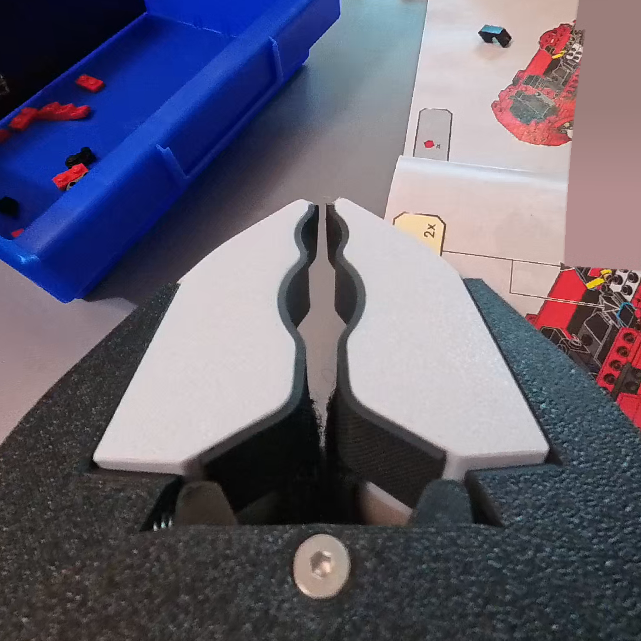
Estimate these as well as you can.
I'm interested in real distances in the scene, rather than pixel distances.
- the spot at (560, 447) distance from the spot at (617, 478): 0.7 cm
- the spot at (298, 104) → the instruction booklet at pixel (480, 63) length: 10.6 cm
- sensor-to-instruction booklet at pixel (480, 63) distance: 24.4 cm
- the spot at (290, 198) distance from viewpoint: 21.7 cm
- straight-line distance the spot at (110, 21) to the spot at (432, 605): 34.8 cm
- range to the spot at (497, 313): 8.8 cm
